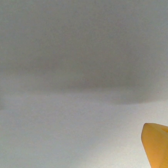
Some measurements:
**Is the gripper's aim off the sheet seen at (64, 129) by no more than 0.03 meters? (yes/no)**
yes

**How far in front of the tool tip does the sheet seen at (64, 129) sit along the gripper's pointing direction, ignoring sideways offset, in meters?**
Around 0.018 meters forward.

